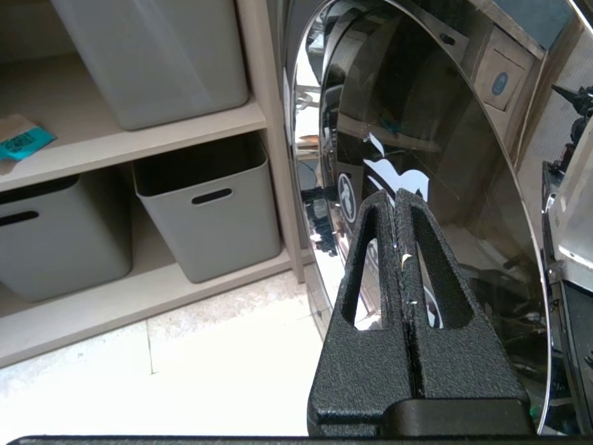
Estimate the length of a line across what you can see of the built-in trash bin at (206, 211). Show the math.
True size ≈ 23.7 cm
Opposite edges: (155, 224), (272, 195)
Apparent size = √((272 − 155)² + (224 − 195)²) = 121 px
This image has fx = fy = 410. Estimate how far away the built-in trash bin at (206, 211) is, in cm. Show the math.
Depth = focal length × true size ÷ apparent size = 410 × 23.7 ÷ 121 = 80.3 cm
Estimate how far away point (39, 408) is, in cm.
82.6
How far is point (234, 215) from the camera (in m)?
0.872
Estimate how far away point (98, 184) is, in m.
0.883
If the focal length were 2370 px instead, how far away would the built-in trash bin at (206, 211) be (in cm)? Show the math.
Depth = focal length × true size ÷ apparent size = 2370 × 23.7 ÷ 121 = 464.2 cm
